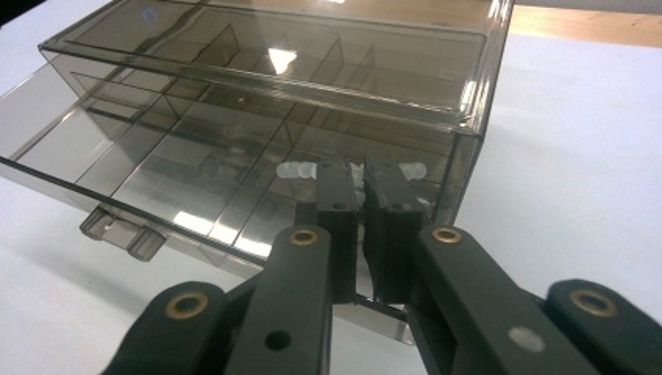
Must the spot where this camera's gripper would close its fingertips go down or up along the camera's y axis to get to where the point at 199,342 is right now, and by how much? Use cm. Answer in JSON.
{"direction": "down", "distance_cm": 1.7}

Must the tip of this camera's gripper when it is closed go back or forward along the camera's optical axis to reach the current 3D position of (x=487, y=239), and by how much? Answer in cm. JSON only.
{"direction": "forward", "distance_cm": 9.1}

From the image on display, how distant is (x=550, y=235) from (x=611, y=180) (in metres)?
0.06

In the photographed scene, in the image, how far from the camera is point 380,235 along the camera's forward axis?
0.08 meters

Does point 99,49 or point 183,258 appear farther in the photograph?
point 183,258

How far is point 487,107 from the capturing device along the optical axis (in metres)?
0.12

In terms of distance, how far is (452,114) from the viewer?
122 mm

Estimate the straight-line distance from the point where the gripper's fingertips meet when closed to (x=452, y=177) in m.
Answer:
0.04

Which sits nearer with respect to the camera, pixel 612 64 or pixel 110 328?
pixel 110 328

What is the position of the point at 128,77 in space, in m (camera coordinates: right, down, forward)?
(-0.113, -0.062, 0.189)

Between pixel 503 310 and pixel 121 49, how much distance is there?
231 millimetres

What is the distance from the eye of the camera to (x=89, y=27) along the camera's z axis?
0.642ft

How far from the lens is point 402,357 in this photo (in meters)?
0.17

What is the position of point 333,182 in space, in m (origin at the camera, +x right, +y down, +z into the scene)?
(0.001, -0.001, 0.094)

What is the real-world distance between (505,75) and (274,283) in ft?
1.01

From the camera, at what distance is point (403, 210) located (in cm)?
7.8

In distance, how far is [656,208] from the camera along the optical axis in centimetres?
20.5

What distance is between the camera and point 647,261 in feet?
0.61

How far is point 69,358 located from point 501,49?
26.8cm

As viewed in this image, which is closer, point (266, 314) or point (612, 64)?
point (266, 314)

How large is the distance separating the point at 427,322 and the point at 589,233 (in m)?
0.18

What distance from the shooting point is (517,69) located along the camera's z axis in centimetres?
29.7

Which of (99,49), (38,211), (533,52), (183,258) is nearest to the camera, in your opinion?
(99,49)

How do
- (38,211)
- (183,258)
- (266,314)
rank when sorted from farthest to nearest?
1. (38,211)
2. (183,258)
3. (266,314)

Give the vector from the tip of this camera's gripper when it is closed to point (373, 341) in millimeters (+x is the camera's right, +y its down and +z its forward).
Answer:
(14, 74, 64)

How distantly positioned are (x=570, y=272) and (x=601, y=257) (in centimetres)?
2.2

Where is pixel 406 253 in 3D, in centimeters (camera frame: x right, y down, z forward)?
(1.8, 1.6, 8.1)
